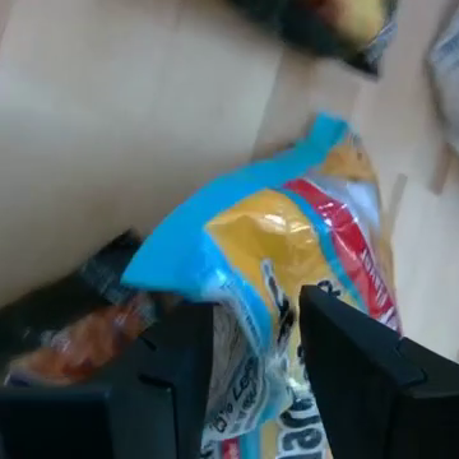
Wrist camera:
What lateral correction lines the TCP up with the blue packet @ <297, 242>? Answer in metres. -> 0.011 m right to line up with the blue packet @ <297, 242>.
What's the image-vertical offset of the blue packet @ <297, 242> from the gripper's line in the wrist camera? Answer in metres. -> Just 0.016 m up.
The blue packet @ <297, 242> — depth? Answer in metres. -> 0.109 m, roughly.
